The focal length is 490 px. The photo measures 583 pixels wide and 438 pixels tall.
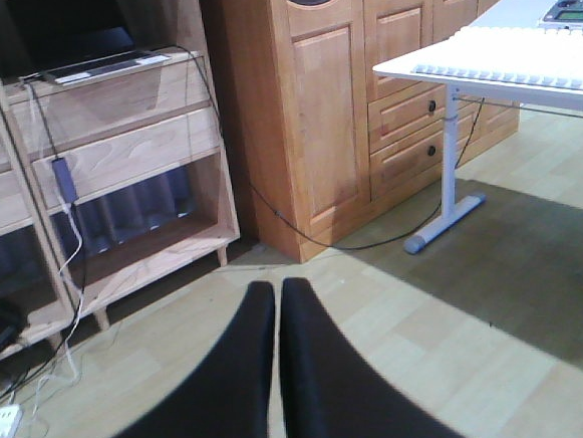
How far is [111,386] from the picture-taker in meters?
1.382

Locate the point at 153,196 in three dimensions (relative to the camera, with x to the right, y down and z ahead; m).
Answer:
(-0.544, -0.088, 1.941)

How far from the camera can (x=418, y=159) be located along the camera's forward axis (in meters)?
2.105

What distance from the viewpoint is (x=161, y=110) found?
1.430 meters

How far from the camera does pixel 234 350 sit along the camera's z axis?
8.7 centimetres

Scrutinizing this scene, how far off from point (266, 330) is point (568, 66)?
1.303 meters

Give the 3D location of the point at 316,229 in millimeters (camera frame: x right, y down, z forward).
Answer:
(89, 38, 1783)

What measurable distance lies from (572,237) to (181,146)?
4.466 ft

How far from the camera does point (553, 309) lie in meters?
1.471

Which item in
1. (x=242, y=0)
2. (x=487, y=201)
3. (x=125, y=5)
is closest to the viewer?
(x=242, y=0)

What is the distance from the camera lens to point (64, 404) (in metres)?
1.347

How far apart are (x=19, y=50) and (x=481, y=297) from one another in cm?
156.5

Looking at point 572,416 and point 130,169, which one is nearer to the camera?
point 572,416

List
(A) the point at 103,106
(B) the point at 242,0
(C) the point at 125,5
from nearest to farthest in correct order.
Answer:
(A) the point at 103,106 → (B) the point at 242,0 → (C) the point at 125,5

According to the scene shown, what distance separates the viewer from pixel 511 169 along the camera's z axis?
89.30 inches

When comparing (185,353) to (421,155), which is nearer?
(185,353)

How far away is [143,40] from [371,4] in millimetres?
778

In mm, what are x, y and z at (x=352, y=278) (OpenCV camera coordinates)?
(204, 200, 1688)

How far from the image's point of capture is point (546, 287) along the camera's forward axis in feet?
5.112

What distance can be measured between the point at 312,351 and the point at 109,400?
142.1 cm

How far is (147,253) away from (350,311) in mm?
725

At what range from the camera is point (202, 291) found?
67.15 inches

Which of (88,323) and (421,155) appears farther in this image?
(421,155)
